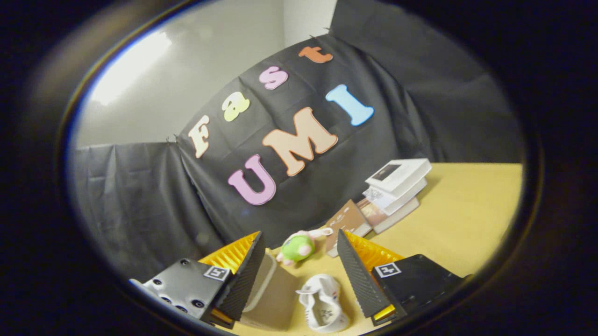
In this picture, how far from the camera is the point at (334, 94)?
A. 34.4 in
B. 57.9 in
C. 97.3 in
A
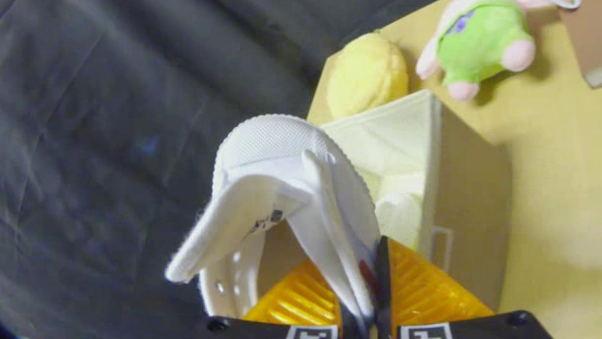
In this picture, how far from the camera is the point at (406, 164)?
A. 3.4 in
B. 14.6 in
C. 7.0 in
B
